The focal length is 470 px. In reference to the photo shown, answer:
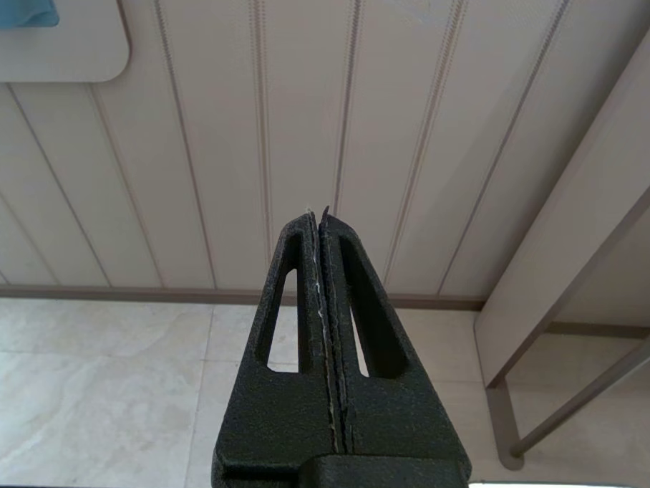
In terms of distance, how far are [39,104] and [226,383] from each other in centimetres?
66.0

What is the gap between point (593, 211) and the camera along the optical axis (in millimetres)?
653

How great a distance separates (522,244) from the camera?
0.863 metres

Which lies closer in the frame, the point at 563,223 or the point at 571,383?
the point at 563,223

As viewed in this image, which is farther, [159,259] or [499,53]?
[159,259]

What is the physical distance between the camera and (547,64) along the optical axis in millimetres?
600

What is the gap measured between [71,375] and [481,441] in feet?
2.882

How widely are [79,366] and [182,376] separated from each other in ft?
0.770

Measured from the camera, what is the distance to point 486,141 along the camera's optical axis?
2.292ft

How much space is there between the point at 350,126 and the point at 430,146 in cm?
12.9

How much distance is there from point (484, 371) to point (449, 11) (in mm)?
735

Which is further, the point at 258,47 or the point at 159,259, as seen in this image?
the point at 159,259

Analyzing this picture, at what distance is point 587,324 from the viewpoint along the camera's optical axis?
1086mm

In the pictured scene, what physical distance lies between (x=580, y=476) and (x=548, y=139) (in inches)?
26.17

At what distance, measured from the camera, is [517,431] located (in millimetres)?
955

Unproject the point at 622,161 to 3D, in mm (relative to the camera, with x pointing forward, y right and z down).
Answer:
(599, 359, -100)

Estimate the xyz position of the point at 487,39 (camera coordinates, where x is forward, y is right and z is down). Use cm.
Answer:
(57.3, 19.1, -24.5)

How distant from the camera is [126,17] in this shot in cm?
51.0

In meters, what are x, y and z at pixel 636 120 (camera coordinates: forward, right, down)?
(0.578, 0.362, -0.145)

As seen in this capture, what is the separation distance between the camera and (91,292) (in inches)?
40.46

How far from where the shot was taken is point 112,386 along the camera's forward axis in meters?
0.940
